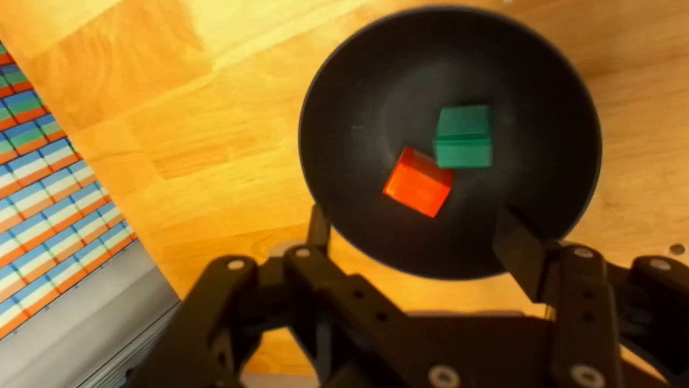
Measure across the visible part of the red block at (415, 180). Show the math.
Actual size ≈ 4.2 cm
Edge pixels: (394, 169), (446, 197)
Apparent size = √((446 − 394)² + (197 − 169)²) = 59 px
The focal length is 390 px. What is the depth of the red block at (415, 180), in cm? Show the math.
Depth = focal length × actual size ÷ apparent size = 390 × 4.2 ÷ 59 = 27.8 cm
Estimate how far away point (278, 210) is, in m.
0.398
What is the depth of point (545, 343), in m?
0.087
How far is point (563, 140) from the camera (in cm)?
23.2
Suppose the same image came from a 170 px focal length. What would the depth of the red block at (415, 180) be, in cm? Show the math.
Depth = focal length × actual size ÷ apparent size = 170 × 4.2 ÷ 59 = 12.1 cm
